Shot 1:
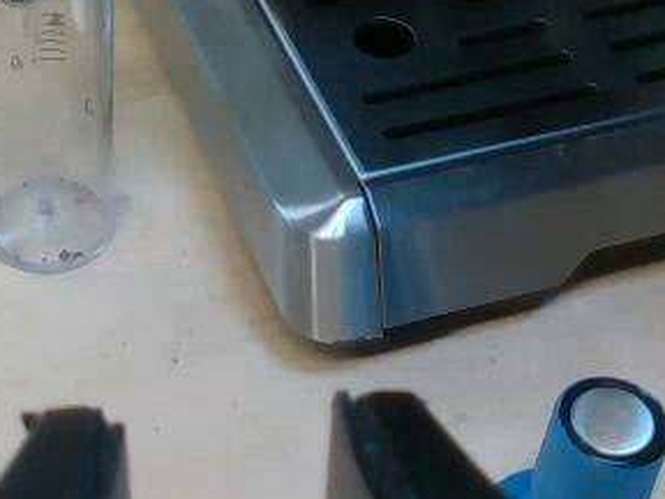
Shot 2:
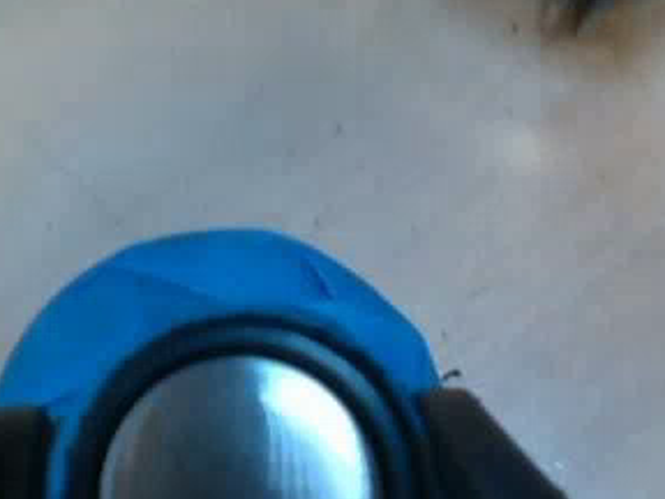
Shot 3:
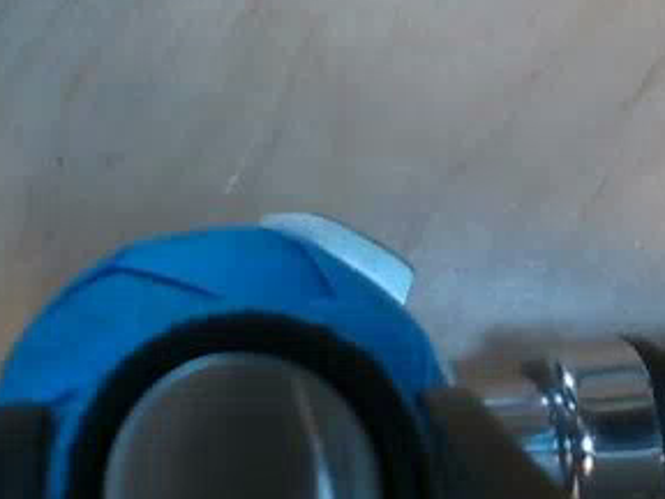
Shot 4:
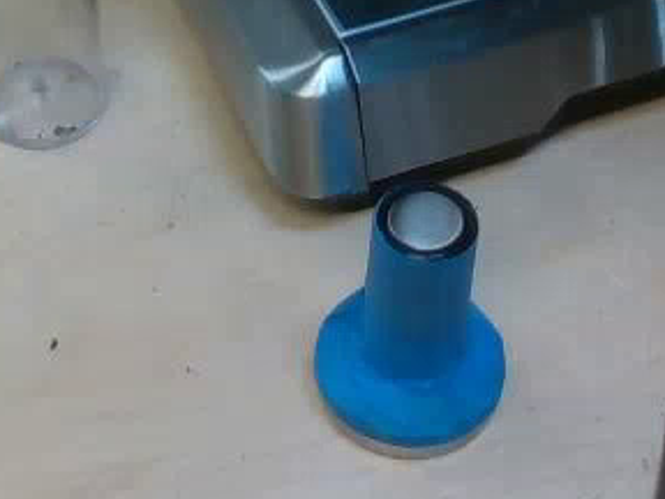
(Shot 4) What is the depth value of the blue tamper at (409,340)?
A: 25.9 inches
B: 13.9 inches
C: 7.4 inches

B: 13.9 inches

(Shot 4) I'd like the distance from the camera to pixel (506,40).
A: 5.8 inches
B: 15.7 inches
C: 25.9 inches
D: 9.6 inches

B: 15.7 inches

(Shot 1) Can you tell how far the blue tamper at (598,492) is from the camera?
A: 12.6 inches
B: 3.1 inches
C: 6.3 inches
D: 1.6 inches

A: 12.6 inches

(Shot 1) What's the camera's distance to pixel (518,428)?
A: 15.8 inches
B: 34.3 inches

A: 15.8 inches

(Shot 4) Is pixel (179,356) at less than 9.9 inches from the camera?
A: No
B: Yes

A: No

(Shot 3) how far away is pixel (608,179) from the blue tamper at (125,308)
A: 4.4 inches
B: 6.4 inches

A: 4.4 inches

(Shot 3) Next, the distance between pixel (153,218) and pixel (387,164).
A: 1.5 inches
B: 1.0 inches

A: 1.5 inches

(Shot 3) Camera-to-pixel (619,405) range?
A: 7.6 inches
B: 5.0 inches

A: 7.6 inches

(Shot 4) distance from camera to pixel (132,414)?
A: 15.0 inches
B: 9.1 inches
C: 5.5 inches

A: 15.0 inches

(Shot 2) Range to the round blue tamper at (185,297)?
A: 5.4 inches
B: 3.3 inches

A: 5.4 inches

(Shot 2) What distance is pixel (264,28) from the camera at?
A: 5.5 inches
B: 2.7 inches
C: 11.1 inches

C: 11.1 inches

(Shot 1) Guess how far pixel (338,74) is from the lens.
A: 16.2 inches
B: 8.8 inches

A: 16.2 inches

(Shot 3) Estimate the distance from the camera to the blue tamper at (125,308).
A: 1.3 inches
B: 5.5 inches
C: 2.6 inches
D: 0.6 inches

B: 5.5 inches

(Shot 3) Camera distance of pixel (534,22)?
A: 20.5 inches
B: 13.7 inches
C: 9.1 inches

C: 9.1 inches

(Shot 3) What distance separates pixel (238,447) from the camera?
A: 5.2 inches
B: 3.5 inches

B: 3.5 inches

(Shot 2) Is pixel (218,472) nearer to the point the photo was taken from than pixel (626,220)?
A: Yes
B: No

A: Yes

